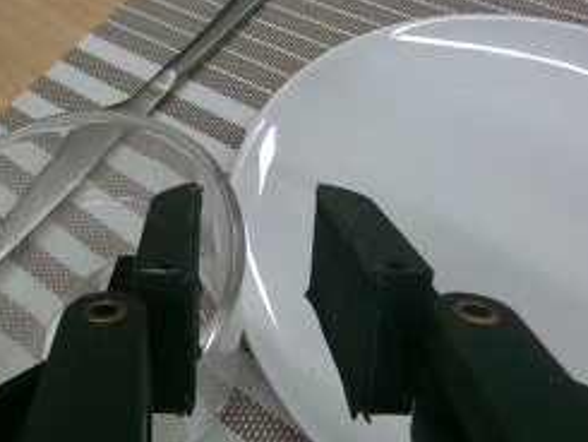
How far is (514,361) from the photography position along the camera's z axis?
0.215ft

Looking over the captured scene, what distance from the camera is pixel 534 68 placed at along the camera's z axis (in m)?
0.23

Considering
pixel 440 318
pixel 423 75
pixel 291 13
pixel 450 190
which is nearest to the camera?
pixel 440 318

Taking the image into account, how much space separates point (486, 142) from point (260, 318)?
0.12 meters

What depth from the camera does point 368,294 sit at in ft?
0.26

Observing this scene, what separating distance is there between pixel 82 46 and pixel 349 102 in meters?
0.14

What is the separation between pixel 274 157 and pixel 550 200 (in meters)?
0.10

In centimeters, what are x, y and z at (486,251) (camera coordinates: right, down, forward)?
(6.5, 1.0, 19.4)

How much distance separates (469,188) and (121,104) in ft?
0.48

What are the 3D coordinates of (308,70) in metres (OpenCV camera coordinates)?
(0.005, -0.062, 0.215)

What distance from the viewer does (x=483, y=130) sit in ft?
0.72

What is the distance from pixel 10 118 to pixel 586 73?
245 mm

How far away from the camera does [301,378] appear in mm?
158

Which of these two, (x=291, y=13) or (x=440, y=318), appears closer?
(x=440, y=318)

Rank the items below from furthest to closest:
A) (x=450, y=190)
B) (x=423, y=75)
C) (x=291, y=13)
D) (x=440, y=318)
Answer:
(x=291, y=13) > (x=423, y=75) > (x=450, y=190) > (x=440, y=318)

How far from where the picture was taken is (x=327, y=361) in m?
0.17

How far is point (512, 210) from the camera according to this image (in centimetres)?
20.3

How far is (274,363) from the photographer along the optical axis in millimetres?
157

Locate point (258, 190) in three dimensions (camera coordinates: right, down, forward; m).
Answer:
(-0.014, -0.011, 0.190)

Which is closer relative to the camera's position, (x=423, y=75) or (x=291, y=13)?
(x=423, y=75)

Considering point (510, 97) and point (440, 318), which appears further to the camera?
point (510, 97)

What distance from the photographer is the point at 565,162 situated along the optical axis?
0.697 feet

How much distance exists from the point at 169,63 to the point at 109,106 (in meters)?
0.03
